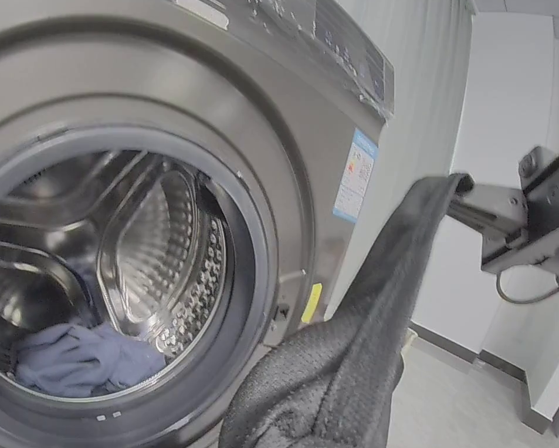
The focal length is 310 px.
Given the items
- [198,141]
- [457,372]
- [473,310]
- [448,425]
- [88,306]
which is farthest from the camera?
[473,310]

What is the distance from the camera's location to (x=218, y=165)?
0.26 m

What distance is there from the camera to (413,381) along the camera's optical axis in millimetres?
1370

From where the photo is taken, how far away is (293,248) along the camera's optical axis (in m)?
0.36

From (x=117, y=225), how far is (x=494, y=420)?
1.77 meters

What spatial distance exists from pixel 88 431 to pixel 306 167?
1.217ft

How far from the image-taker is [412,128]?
5.852ft

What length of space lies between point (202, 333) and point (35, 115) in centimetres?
31.4

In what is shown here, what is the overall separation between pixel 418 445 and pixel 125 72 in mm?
1213

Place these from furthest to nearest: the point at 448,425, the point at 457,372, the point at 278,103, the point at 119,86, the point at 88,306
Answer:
the point at 457,372 → the point at 448,425 → the point at 88,306 → the point at 278,103 → the point at 119,86

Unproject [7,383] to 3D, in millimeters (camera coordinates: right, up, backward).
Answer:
(-271, -144, -201)

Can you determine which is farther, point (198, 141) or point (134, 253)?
point (134, 253)

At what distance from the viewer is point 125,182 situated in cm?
47.5

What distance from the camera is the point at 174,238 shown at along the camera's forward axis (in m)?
0.59

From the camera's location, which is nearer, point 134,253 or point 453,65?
point 134,253

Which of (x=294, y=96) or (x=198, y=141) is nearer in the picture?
(x=198, y=141)

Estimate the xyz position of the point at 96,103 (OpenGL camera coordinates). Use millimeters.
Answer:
(-121, 90, -188)

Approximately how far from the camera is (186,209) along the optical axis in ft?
1.95

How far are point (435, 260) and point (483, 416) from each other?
129.4 centimetres

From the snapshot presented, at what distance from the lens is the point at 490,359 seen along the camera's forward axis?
80.67 inches

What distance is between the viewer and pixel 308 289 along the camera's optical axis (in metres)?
0.39

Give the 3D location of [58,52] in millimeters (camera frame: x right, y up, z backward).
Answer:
(-135, 121, -162)

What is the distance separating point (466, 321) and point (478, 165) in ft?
3.91
